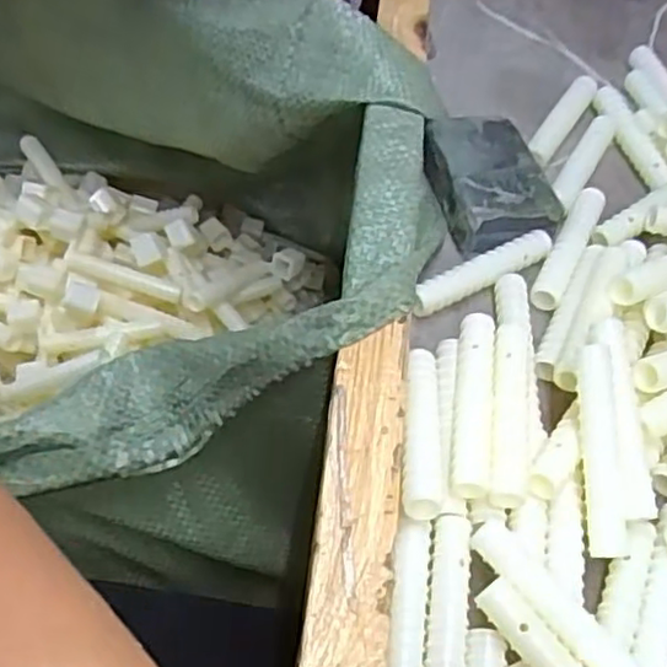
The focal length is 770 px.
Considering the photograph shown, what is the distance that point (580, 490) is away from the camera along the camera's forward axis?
0.291 metres

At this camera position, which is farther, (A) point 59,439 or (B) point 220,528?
(B) point 220,528

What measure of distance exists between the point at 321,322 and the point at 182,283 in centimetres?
27.8

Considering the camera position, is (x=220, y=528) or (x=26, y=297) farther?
(x=26, y=297)

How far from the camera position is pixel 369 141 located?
0.375 metres

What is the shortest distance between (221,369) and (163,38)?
23.5cm

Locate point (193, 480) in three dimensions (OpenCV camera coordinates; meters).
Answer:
(-0.081, 0.086, 0.449)

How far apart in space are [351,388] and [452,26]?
29.6 cm

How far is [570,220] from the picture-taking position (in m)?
0.380

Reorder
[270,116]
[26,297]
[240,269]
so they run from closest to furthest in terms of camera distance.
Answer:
[270,116]
[26,297]
[240,269]

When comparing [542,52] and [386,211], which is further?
[542,52]

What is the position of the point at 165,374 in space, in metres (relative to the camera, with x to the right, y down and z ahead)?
(-0.083, 0.020, 0.387)

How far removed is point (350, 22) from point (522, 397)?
21.7cm

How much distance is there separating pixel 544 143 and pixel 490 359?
0.512ft

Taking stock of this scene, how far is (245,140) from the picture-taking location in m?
0.490

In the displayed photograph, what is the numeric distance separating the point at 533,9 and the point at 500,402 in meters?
0.311

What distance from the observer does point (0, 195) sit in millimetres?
592

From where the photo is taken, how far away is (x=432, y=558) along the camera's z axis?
278 millimetres

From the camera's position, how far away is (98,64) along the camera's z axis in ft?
1.777

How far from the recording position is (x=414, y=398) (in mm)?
302

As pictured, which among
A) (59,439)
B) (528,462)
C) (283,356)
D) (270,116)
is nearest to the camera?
(528,462)

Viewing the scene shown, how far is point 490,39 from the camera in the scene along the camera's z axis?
48.0cm

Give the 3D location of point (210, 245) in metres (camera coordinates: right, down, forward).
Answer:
(-0.102, -0.073, 0.653)
